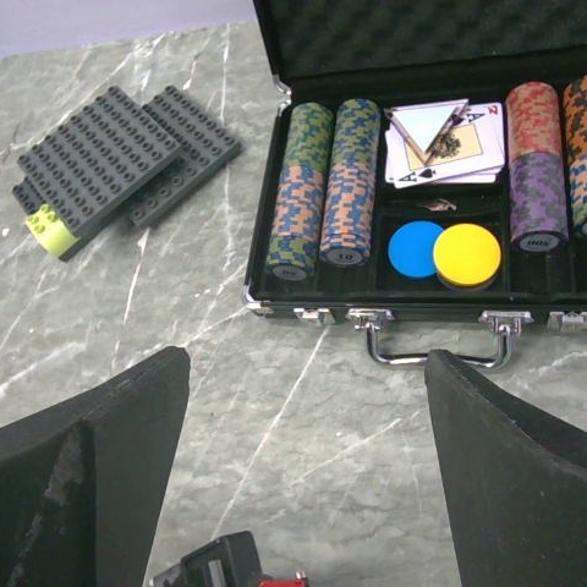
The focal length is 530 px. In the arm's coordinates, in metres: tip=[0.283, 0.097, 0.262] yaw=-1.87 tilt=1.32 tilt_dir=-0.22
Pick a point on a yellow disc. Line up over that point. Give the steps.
Yellow disc: at (468, 253)
Spot straight below the gripper: (415, 467)
Error right in the picture: about 0.054 m
Error up in the picture: about 0.152 m
Picture right, in the arm's axes = (cos(yaw), sin(yaw)) = (cos(-1.87), sin(-1.87)) = (-0.295, -0.956)
Picture up, in the arm's axes = (-sin(yaw), cos(yaw)) = (0.956, -0.295)
Move = error right * picture right + error up * picture up = 0.054 * (-0.295, -0.956) + 0.152 * (0.956, -0.295) = (0.129, -0.096) m
Goal = tip + move = (0.283, 0.097) + (0.129, -0.096) = (0.412, 0.001) m
Distance to move = sqrt(0.129^2 + (-0.096)^2) = 0.161 m
Lined up to begin with (within 0.02 m)? 0.161 >= 0.02, so no
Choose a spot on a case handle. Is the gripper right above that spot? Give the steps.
Case handle: at (504, 323)
Spot straight below the gripper: (415, 467)
Error right in the picture: about 0.071 m
Error up in the picture: about 0.089 m
Picture right, in the arm's axes = (cos(yaw), sin(yaw)) = (cos(-1.87), sin(-1.87)) = (-0.295, -0.956)
Picture up, in the arm's axes = (-sin(yaw), cos(yaw)) = (0.956, -0.295)
Move = error right * picture right + error up * picture up = 0.071 * (-0.295, -0.956) + 0.089 * (0.956, -0.295) = (0.064, -0.094) m
Goal = tip + move = (0.283, 0.097) + (0.064, -0.094) = (0.347, 0.003) m
Distance to move = sqrt(0.064^2 + (-0.094)^2) = 0.114 m
Lined up (within 0.02 m)? 0.114 >= 0.02, so no
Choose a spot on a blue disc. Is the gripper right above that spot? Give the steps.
Blue disc: at (411, 247)
Spot straight below the gripper: (415, 467)
Error right in the picture: about 0.010 m
Error up in the picture: about 0.166 m
Picture right, in the arm's axes = (cos(yaw), sin(yaw)) = (cos(-1.87), sin(-1.87)) = (-0.295, -0.956)
Picture up, in the arm's axes = (-sin(yaw), cos(yaw)) = (0.956, -0.295)
Move = error right * picture right + error up * picture up = 0.010 * (-0.295, -0.956) + 0.166 * (0.956, -0.295) = (0.156, -0.059) m
Goal = tip + move = (0.283, 0.097) + (0.156, -0.059) = (0.439, 0.038) m
Distance to move = sqrt(0.156^2 + (-0.059)^2) = 0.167 m
Lined up (within 0.02 m)? 0.167 >= 0.02, so no
